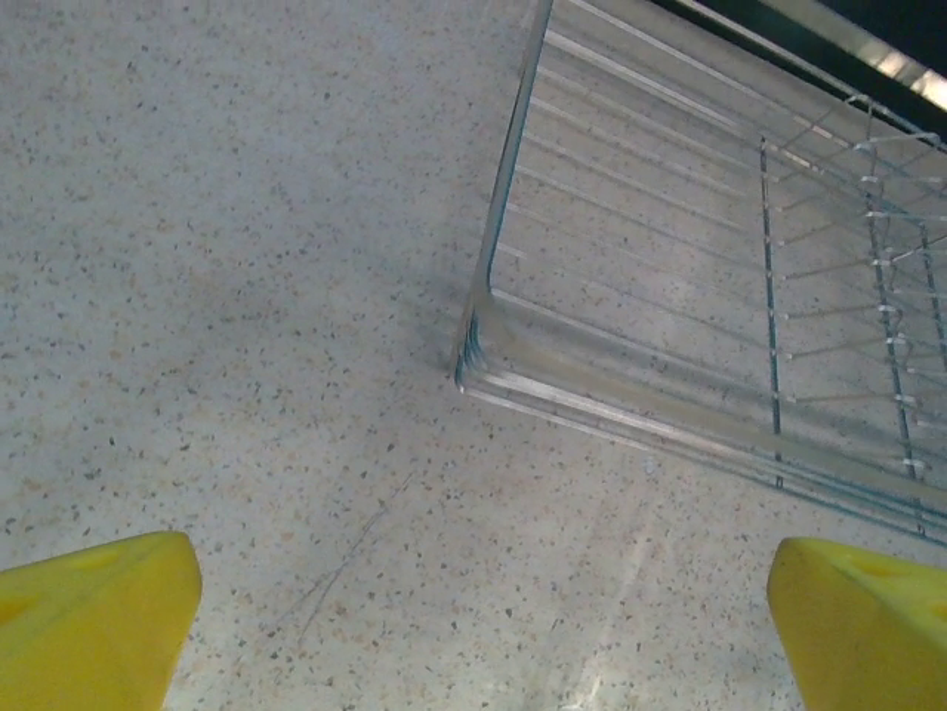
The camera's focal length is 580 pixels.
> What is the forward (approach-axis) distance from the jaw tips to the dish rack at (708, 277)? Tell me briefly.
Close to 12.6 inches.
> In this wrist-cam shot, is the dish rack right of the fingers? (yes/no)
Yes
